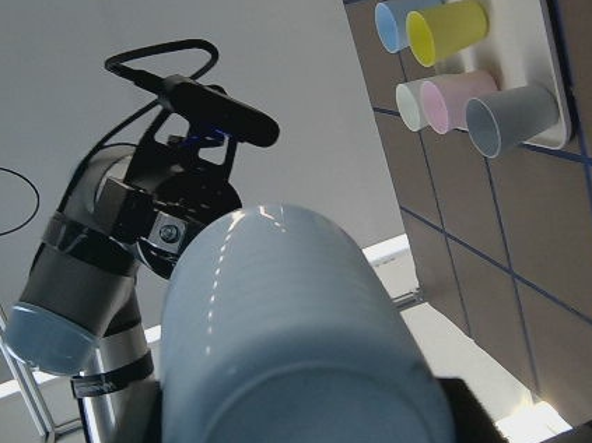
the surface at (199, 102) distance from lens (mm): 397
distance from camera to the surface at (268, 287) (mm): 152
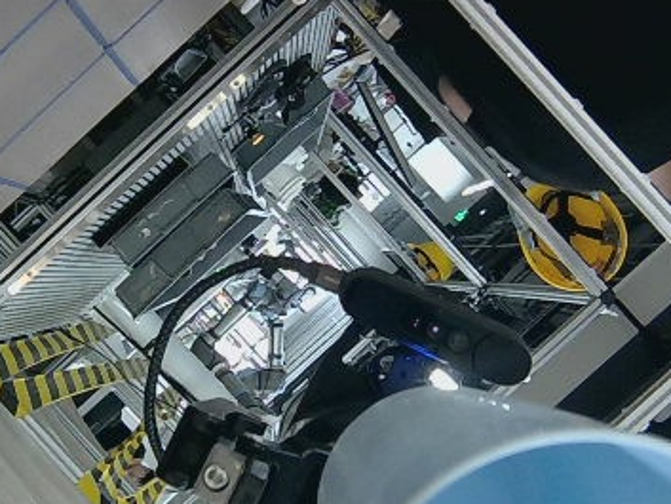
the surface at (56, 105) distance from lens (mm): 1173
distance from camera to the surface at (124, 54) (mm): 1215
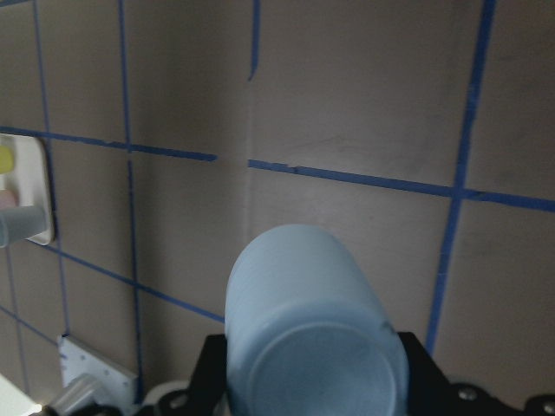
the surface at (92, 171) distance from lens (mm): 702
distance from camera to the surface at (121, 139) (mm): 640
